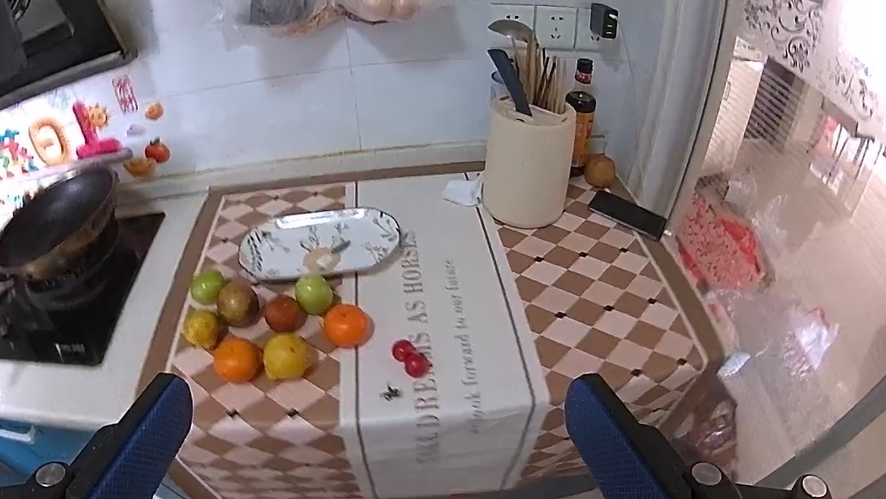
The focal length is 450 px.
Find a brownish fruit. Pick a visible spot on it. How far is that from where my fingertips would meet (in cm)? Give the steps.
Where the fingertips would meet: pixel (383, 371), depth ≈ 12.9 cm
Brownish fruit: pixel (237, 306), depth ≈ 62.9 cm
Forward = object depth - fingertip depth = 62.9 - 12.9 = 50.0 cm
Right of the fingertips ≈ -20.8 cm
Down from the fingertips ≈ 5.0 cm
Total distance = √(forward² + right² + down²) = √(50.0² + (-20.8)² + 5.0²) = 54.4 cm
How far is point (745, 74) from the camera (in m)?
1.250
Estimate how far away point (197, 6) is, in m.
0.681
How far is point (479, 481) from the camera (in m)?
0.669
